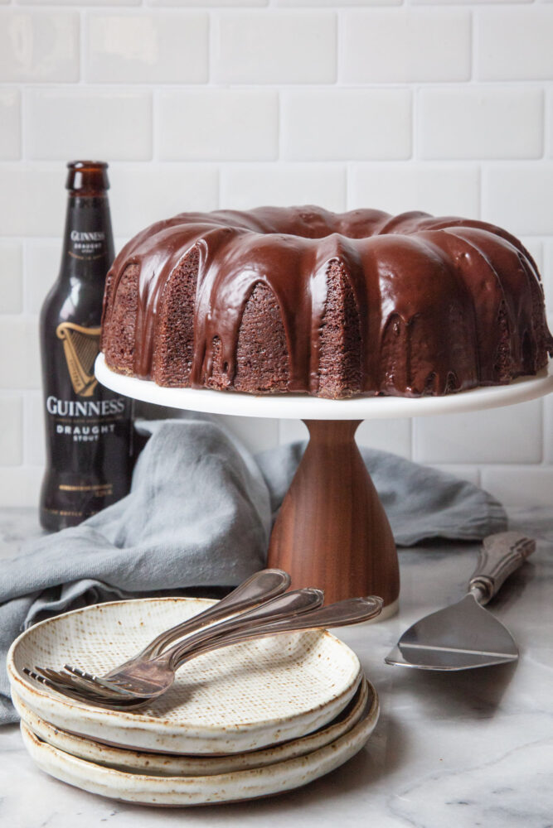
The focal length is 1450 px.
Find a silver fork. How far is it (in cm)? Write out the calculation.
Pixel: (235, 633)
Endpoints: (71, 697), (377, 598)
Size in the image = sqrt((377 - 71)^2 + (697 - 598)^2) = 322 px
True size: about 15.3 cm
Distance from the camera = focal length * true size / size in the image = 1450 * 15.3 / 322 = 68.9 cm
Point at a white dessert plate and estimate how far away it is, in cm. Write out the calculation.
Pixel: (202, 785)
Endpoints: (43, 770), (364, 743)
Size in the image = sqrt((364 - 43)^2 + (770 - 743)^2) = 322 px
True size: about 13.7 cm
Distance from the camera = focal length * true size / size in the image = 1450 * 13.7 / 322 = 61.7 cm
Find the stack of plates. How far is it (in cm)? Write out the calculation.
Pixel: (199, 714)
Endpoints: (12, 697), (375, 719)
Size in the image = sqrt((375 - 12)^2 + (719 - 697)^2) = 364 px
True size: about 15.9 cm
Distance from the camera = focal length * true size / size in the image = 1450 * 15.9 / 364 = 63.3 cm
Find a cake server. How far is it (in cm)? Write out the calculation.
Pixel: (468, 616)
Endpoints: (427, 669), (530, 538)
Size in the image = sqrt((530 - 427)^2 + (669 - 538)^2) = 167 px
True size: about 8.7 cm
Distance from the camera = focal length * true size / size in the image = 1450 * 8.7 / 167 = 75.5 cm
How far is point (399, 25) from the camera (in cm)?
100.0
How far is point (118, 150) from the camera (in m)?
1.024
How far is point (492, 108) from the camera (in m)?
1.011
